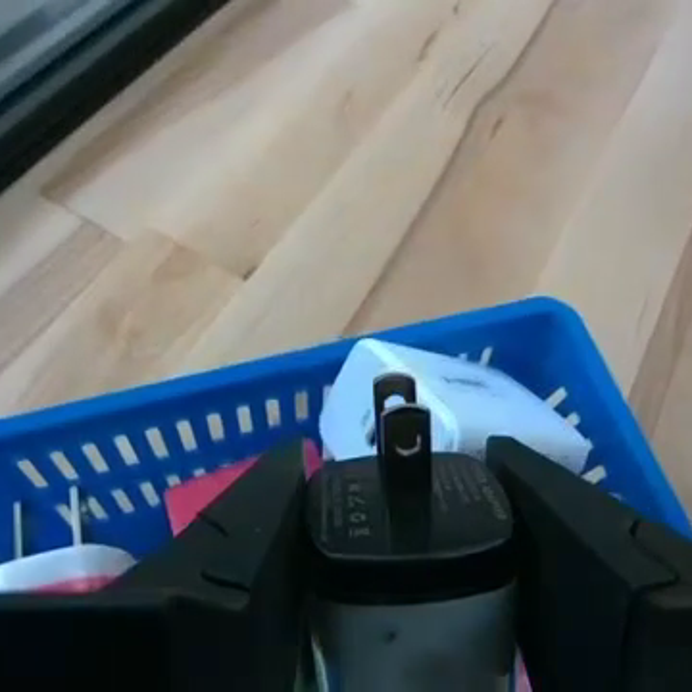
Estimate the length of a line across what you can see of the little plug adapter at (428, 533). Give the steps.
Actual size: about 2.6 cm
Edge pixels: (306, 533), (514, 533)
Size in pixels = 514 - 306 = 208 px
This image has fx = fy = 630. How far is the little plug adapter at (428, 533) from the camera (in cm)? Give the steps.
Depth = focal length * actual size / size in pixels = 630 * 2.6 / 208 = 7.9 cm
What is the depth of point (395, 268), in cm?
22.0
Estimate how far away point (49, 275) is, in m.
0.21
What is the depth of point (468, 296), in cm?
21.7
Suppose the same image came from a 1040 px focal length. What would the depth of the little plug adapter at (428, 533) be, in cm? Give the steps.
Depth = focal length * actual size / size in pixels = 1040 * 2.6 / 208 = 13.0 cm
